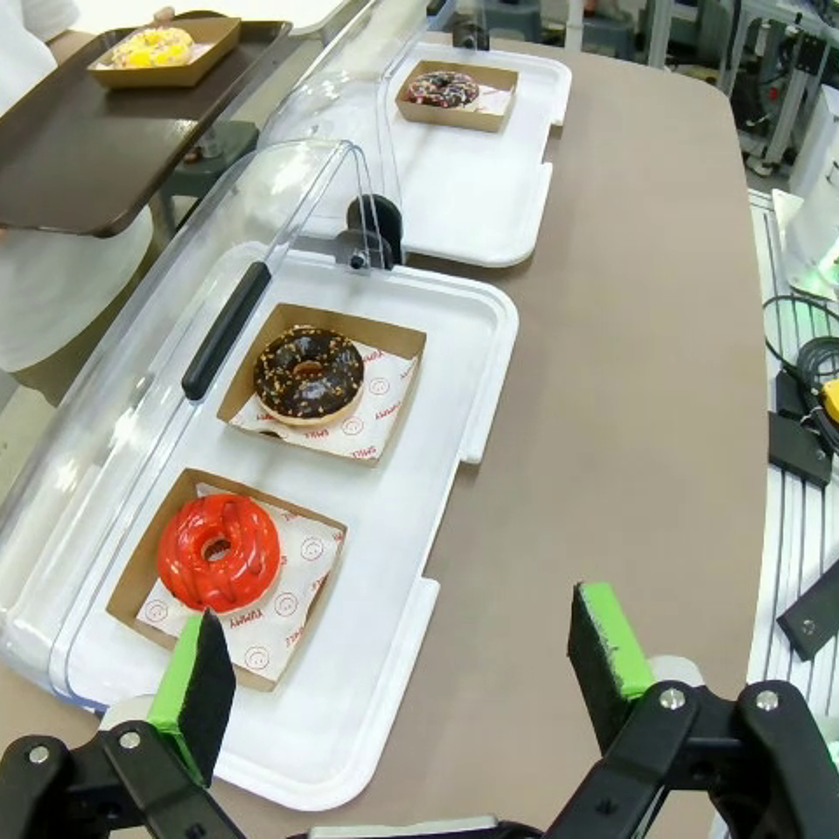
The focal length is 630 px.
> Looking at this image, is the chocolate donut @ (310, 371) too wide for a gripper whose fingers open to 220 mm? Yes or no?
no
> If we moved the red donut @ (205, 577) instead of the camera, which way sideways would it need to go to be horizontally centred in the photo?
right
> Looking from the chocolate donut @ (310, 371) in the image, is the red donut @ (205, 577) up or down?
down
